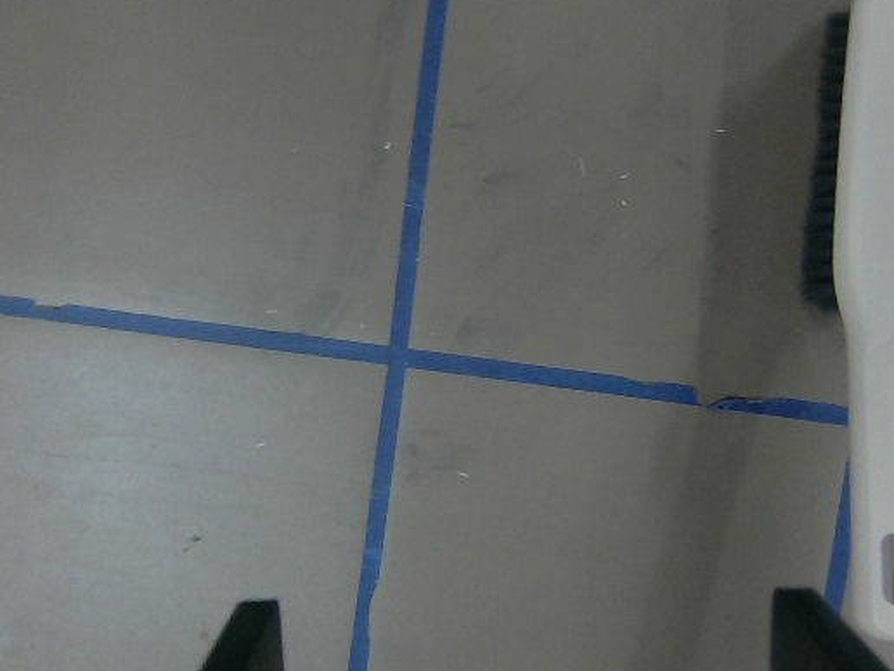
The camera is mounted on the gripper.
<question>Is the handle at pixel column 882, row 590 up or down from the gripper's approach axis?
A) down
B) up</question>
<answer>A) down</answer>
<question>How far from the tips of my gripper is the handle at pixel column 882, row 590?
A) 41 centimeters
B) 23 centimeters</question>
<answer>B) 23 centimeters</answer>
